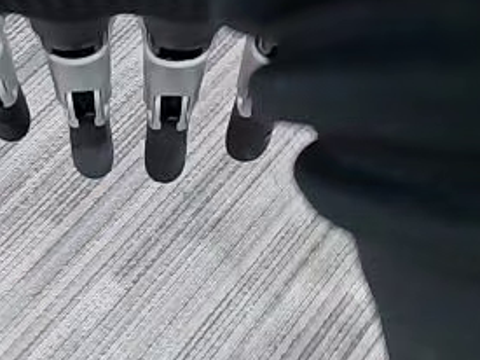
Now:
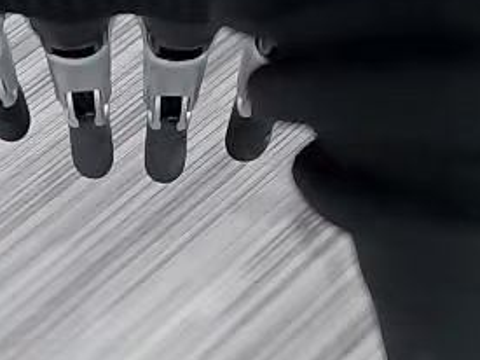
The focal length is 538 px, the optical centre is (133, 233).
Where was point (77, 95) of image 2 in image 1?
on the gripper
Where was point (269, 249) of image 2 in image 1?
hidden
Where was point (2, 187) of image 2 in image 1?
hidden
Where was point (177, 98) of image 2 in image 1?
on the gripper
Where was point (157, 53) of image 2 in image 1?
on the gripper
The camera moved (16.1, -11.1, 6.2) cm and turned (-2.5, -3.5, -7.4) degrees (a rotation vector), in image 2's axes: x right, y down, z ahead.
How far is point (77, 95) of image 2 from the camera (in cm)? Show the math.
In image 1: it moves with the camera, so can't triangulate
Estimated depth ≈ 14.8 cm
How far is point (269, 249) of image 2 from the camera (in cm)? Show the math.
In image 1: hidden, so can't triangulate
Estimated depth ≈ 62.9 cm
